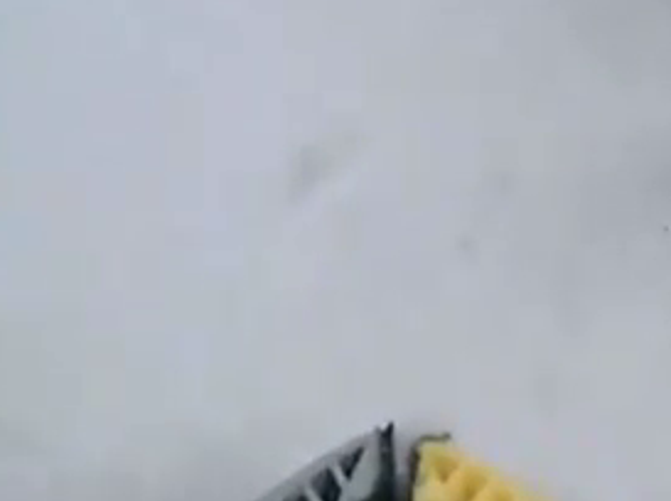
Measured from the camera, pixel [57, 443] is 207mm away.
Seen from the camera, pixel [212, 268] lies at a depth of 221mm.
From the look of it, pixel [593, 84] is 224mm from the camera.
The z-distance from the camera to pixel [460, 293] is 203mm.
From where the picture was taken, pixel [478, 190] is about 215mm away.
Pixel [637, 168] appears at a camera distance of 209mm.
Pixel [178, 313] appears at a camera distance of 217mm.
